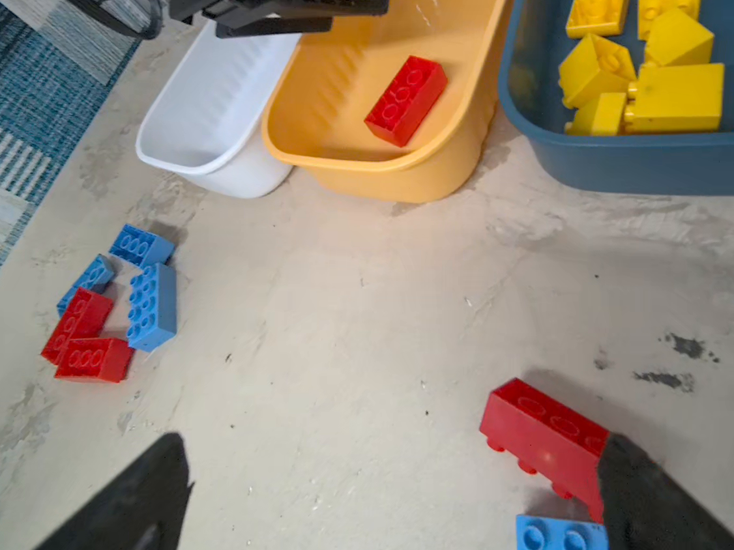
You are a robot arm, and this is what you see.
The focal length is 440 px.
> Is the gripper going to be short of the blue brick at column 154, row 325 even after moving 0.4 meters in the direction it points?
no
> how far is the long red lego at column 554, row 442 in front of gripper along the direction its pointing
0.065 meters
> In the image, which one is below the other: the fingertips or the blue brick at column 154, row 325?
the fingertips
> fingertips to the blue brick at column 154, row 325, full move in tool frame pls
0.190 meters to the left, 0.145 meters down, 0.222 meters forward
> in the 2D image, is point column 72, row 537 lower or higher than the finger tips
lower
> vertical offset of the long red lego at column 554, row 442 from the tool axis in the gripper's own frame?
0.077 meters down
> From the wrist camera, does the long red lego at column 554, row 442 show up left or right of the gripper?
right
